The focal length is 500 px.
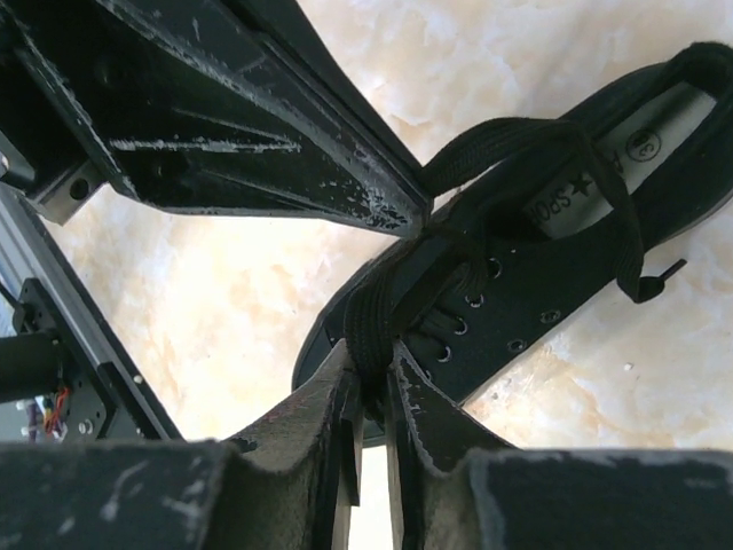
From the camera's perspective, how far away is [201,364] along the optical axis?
0.394 metres

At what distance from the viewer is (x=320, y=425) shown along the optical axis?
0.082 metres

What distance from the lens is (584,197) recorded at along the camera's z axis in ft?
0.593

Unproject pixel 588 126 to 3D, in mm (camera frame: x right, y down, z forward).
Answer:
(76, -51, 167)

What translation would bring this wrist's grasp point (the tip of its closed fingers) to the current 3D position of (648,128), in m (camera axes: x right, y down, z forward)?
(0.094, -0.071, 0.015)

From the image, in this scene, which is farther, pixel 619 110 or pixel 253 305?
pixel 253 305

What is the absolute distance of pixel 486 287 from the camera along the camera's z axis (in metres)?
0.197

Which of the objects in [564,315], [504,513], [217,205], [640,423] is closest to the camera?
[504,513]

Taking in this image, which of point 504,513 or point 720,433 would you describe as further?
point 720,433

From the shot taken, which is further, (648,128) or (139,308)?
(139,308)

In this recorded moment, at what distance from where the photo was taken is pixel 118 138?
12.4 cm

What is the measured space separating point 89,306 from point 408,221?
0.460 meters

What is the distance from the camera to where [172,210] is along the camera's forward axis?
0.142 m

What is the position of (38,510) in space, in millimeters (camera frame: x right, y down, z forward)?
(-20, 15, 31)

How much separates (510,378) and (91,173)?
0.670ft

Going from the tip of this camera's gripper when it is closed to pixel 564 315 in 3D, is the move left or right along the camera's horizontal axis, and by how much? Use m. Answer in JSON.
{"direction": "right", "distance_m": 0.078}

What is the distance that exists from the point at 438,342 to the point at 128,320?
1.110 feet

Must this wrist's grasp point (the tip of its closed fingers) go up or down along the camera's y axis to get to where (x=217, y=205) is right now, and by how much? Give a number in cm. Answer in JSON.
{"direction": "up", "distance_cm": 4.1}

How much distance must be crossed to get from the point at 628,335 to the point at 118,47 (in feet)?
0.716

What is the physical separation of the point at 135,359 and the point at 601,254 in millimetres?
405

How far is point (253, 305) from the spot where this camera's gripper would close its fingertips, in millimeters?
224

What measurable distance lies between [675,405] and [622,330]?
0.124 feet

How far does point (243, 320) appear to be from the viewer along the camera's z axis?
364 mm

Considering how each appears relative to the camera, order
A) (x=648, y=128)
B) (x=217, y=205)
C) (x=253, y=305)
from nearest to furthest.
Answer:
(x=217, y=205) < (x=648, y=128) < (x=253, y=305)

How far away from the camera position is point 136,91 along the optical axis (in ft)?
0.406

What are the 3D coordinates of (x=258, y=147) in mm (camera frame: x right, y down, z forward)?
(-26, -31, 121)

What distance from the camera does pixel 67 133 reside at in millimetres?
130
